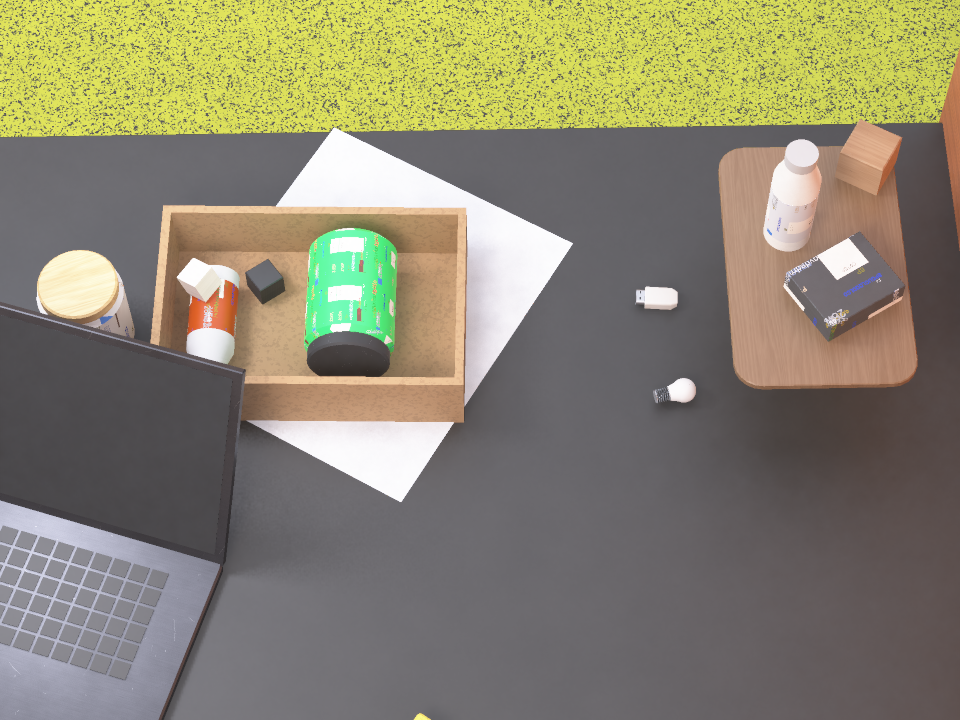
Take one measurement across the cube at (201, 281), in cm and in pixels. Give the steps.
Real span ≈ 3.7 cm
Endpoints: (185, 267), (213, 292)
Apparent span = √((213 − 185)² + (292 − 267)²) = 38 px
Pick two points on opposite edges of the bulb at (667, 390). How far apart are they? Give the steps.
Real span ≈ 4.1 cm
Endpoints: (653, 390), (695, 390)
Apparent span = 695 − 653 = 42 px
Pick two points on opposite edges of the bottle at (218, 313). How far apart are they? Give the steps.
Real span ≈ 4.7 cm
Endpoints: (189, 311), (236, 315)
Apparent span = √((236 − 189)² + (315 − 311)²) = 47 px
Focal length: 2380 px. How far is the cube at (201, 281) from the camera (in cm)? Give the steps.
Depth = focal length × real span / apparent span = 2380 × 3.7 / 38 = 231.7 cm
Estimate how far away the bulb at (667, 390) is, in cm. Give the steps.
Depth = focal length × real span / apparent span = 2380 × 4.1 / 42 = 232.3 cm
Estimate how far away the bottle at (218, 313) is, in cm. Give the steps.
Depth = focal length × real span / apparent span = 2380 × 4.7 / 47 = 238.0 cm
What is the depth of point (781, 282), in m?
2.24
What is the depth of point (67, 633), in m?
2.20
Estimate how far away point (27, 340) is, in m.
2.16
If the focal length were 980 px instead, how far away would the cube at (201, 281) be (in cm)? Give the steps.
Depth = focal length × real span / apparent span = 980 × 3.7 / 38 = 95.4 cm
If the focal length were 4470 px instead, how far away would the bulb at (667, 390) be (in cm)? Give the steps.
Depth = focal length × real span / apparent span = 4470 × 4.1 / 42 = 436.4 cm
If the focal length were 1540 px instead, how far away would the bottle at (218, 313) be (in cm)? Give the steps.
Depth = focal length × real span / apparent span = 1540 × 4.7 / 47 = 154.0 cm
